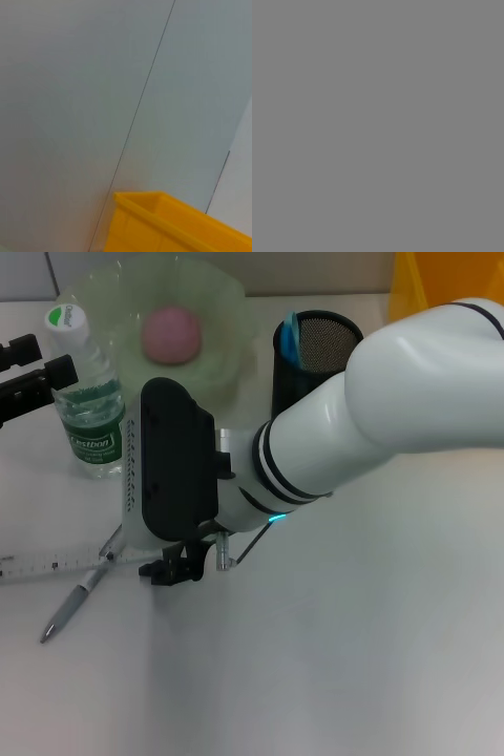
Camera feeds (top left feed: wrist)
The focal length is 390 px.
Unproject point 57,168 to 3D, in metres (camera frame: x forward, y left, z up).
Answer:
(0.516, 0.091, -0.057)

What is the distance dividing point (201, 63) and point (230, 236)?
0.983 ft

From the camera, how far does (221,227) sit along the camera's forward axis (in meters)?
0.626

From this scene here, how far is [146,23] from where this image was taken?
0.562m

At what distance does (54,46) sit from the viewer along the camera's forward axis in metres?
0.448

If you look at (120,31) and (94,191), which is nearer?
(120,31)

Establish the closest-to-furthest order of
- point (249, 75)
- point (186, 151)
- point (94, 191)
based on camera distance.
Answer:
point (94, 191), point (186, 151), point (249, 75)

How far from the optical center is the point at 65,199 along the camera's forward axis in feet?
1.801

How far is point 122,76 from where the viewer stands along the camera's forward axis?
55.8 cm

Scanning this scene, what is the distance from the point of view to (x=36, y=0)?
41.2 centimetres

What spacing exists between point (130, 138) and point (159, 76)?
0.109m

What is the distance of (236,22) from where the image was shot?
76.6cm

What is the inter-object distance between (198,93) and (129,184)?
0.219 meters

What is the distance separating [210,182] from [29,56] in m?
0.619

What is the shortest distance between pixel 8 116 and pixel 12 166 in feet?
0.213

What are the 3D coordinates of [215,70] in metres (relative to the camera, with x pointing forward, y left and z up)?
(0.762, -0.169, 0.106)

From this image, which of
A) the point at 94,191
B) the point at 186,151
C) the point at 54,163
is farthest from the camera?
the point at 186,151

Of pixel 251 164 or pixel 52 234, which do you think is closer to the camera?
pixel 52 234

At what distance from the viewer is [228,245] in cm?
61.5

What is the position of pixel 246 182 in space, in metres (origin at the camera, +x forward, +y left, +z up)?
(0.917, -0.273, -0.130)

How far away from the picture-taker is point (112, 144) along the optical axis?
1.942 feet

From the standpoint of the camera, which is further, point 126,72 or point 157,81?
point 157,81

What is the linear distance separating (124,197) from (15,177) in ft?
0.579
